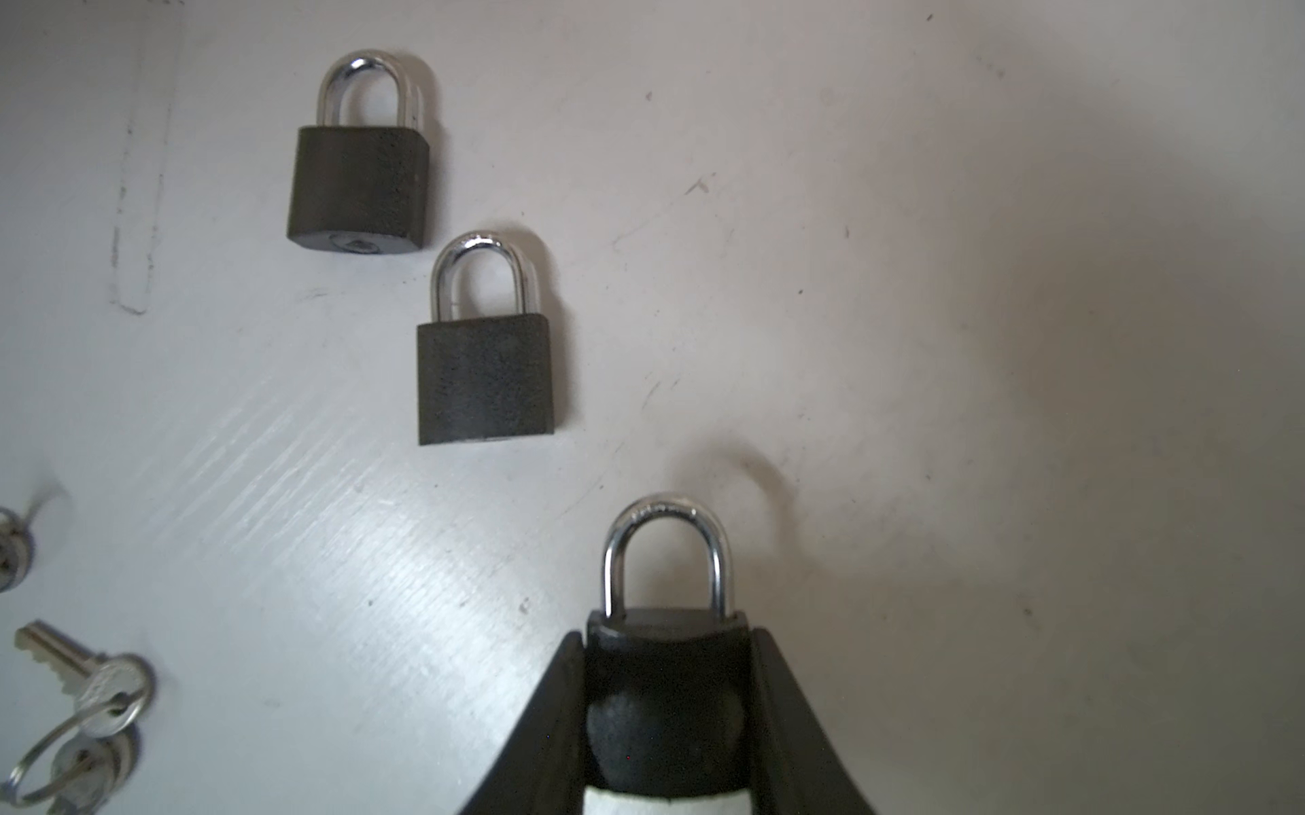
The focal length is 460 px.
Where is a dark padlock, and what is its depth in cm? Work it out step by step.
Location: (360, 168)
Opposite edges: (353, 252), (373, 50)
Apparent size = √((373 − 353)² + (252 − 50)²) = 203 px
Actual size ≈ 5.3 cm
Distance = focal length × actual size / apparent size = 460 × 5.3 / 203 = 12.0 cm
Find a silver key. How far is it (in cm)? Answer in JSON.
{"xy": [124, 680], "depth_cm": 11.6}
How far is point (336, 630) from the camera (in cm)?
11.7
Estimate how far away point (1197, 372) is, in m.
0.12
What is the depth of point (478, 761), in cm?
11.3
